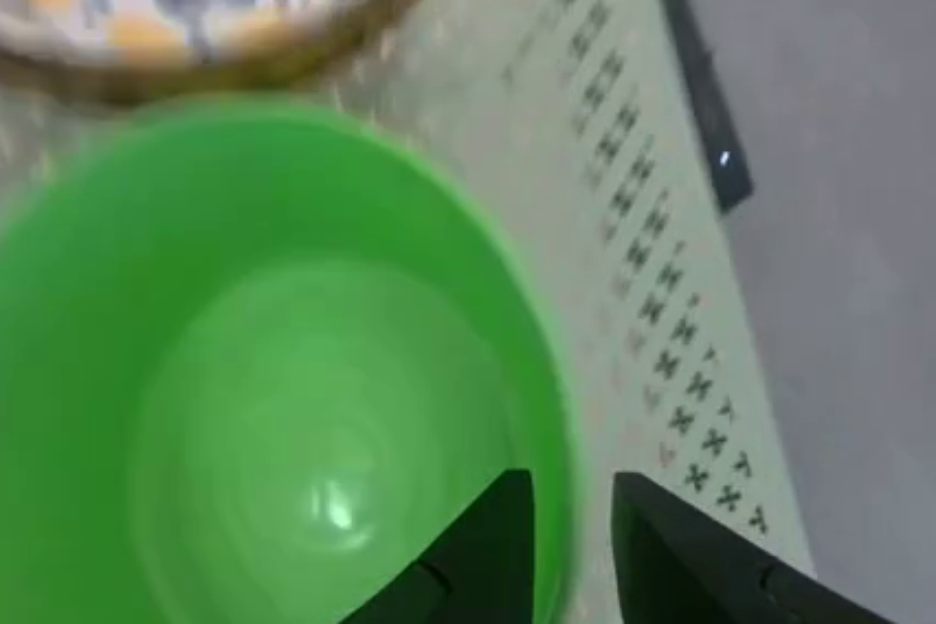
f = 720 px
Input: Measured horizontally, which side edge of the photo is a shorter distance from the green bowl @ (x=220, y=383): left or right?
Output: left
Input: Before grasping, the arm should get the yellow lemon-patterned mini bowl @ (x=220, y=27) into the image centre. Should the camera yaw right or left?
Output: left
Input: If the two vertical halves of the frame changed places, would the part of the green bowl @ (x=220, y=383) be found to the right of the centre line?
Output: yes
